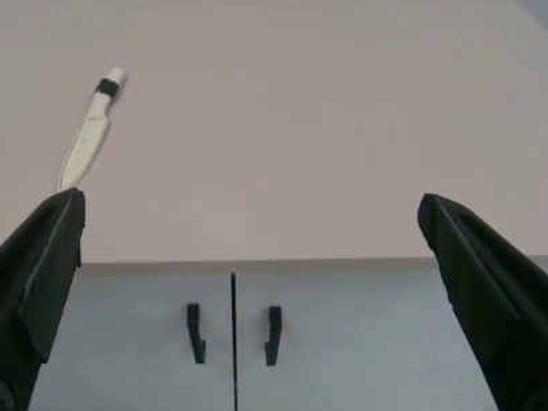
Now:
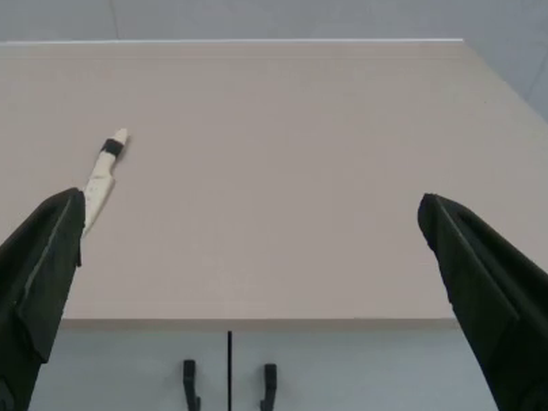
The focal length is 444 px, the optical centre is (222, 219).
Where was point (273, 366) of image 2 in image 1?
[278, 309]
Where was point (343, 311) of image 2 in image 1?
[350, 251]
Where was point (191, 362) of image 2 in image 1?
[195, 306]
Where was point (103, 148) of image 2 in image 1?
[98, 89]
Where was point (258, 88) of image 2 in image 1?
[260, 22]
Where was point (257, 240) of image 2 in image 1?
[260, 181]
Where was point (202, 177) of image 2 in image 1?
[203, 117]
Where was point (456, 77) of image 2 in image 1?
[473, 7]
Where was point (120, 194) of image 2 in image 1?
[116, 136]
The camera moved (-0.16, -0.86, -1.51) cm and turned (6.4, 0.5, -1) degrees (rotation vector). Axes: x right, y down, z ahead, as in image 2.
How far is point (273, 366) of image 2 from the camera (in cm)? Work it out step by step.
Match in image 1: (278, 309)
Lens distortion: small
Without the rotation = (278, 309) rotated by (-6.4, -0.5, 1) degrees = (274, 363)
Parallax in y = 363 - 366 = -3 px, too small to triangulate
Depth by eye ~ 44.1 cm
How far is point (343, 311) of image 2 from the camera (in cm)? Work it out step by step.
Match in image 1: (350, 251)
Lens distortion: small
Without the rotation = (350, 251) rotated by (-6.4, -0.5, 1) degrees = (347, 304)
Parallax in y = 304 - 311 = -7 px, too small to triangulate
Depth by eye ~ 37.0 cm
